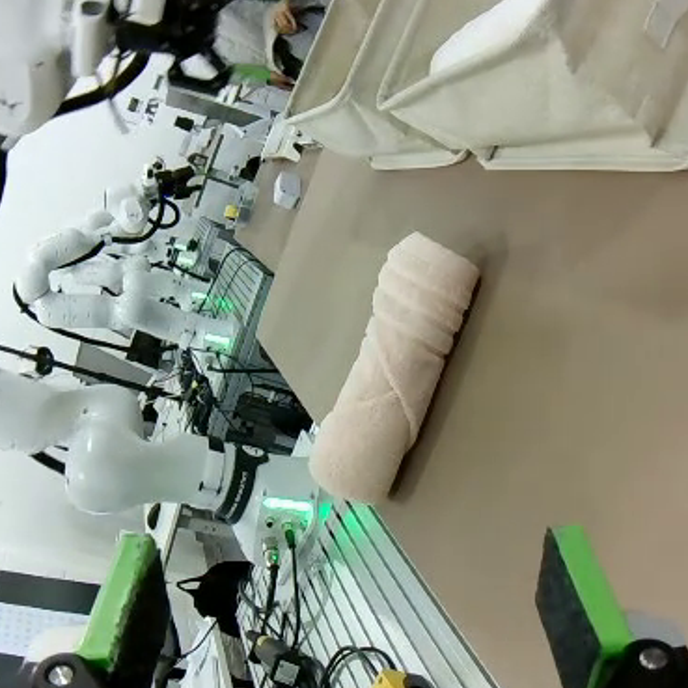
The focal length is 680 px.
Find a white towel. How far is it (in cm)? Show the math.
Position in the image: (424, 282)
Opposite edges: (342, 496), (441, 246)
Span in the image = sqrt((441 - 342)^2 + (496 - 246)^2) = 269 px
Real span: about 21.3 cm
Depth = focal length * real span / span in the image = 680 * 21.3 / 269 = 53.8 cm
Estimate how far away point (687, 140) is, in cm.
33.9
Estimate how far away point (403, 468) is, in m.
0.56
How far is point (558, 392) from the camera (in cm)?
41.1
